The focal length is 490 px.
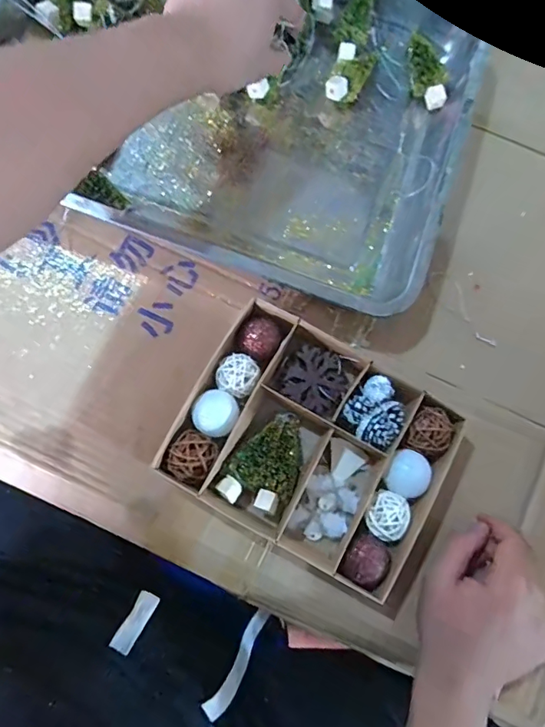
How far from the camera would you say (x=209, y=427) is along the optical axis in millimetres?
398

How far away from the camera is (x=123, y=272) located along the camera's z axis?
1.490 feet

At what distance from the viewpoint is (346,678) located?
1.693ft

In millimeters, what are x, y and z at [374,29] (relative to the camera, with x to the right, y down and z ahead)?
(102, -334, 487)

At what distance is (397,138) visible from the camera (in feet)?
1.603

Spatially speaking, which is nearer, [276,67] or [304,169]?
[276,67]

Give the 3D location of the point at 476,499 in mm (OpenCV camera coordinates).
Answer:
(178, 118, 423)

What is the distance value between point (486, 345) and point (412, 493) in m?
0.158

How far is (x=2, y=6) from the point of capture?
428 millimetres

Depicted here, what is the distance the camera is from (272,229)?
0.466 meters

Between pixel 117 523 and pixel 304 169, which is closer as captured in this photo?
pixel 117 523

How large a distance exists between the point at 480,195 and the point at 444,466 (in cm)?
27.2

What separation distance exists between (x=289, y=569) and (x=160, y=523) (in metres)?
0.116

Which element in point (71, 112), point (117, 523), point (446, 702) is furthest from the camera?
point (117, 523)

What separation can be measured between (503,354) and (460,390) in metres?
0.053

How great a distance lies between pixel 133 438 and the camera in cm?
42.3

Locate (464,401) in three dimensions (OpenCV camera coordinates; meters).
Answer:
(0.175, 0.035, 0.443)

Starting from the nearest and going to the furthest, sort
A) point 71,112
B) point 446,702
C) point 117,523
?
point 71,112 < point 446,702 < point 117,523

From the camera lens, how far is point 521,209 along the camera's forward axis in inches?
18.70

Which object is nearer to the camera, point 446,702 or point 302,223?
point 446,702

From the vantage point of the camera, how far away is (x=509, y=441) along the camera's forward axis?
434mm

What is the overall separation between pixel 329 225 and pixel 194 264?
0.135 metres

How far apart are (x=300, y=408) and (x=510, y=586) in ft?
0.663
